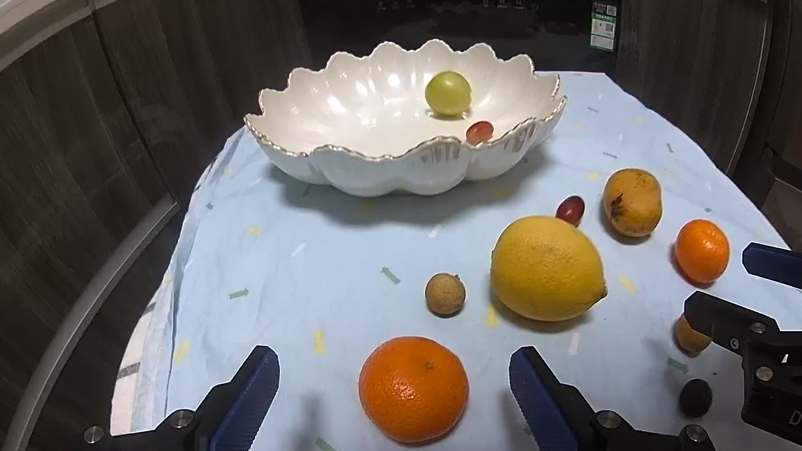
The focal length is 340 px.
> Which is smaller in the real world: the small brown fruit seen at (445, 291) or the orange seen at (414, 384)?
The small brown fruit.
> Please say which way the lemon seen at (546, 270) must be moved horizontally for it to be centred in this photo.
Left.
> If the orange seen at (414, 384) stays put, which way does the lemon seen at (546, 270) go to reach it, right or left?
Left.
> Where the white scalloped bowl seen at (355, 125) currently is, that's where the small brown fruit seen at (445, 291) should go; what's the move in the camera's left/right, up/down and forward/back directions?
2.6 in to the left; 6.3 in up; 6.6 in forward.
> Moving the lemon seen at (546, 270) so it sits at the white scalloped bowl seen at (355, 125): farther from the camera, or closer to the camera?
Farther.
